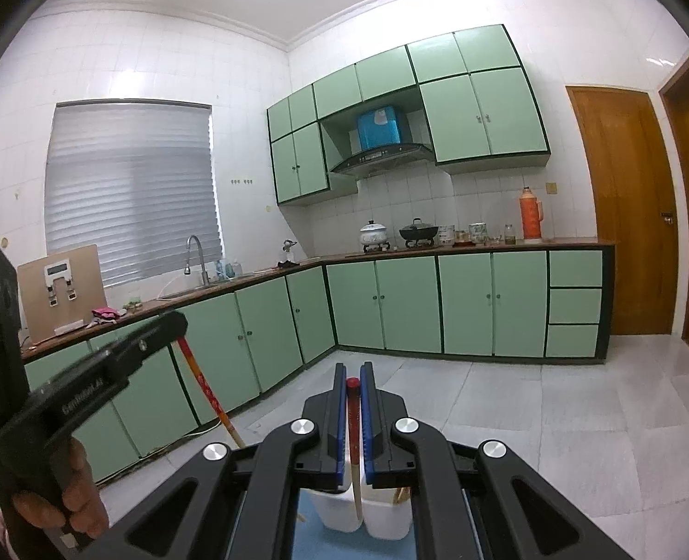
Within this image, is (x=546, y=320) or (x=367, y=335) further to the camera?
(x=367, y=335)

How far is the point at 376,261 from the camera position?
2.049m

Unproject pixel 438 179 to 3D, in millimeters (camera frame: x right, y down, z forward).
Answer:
(778, -843, 2173)

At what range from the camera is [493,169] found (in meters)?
1.889

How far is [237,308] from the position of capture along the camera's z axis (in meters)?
1.617

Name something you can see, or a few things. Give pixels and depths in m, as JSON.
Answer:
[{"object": "tiled floor", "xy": [514, 413], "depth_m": 1.119}]

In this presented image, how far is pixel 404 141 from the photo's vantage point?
2068 millimetres

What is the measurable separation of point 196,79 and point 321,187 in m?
1.621

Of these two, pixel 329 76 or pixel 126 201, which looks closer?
pixel 126 201

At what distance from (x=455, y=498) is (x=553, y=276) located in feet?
5.864

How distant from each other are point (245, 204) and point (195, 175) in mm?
555

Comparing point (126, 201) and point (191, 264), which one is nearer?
point (126, 201)

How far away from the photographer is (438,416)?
1.273 meters

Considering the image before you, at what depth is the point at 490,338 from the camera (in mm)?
1664

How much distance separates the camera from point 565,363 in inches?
53.87

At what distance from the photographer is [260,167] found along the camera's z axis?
8.082 feet

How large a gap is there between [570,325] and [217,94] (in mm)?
3318

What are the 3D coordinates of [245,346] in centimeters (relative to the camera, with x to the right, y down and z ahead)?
(-61.2, 40.1, 163.9)
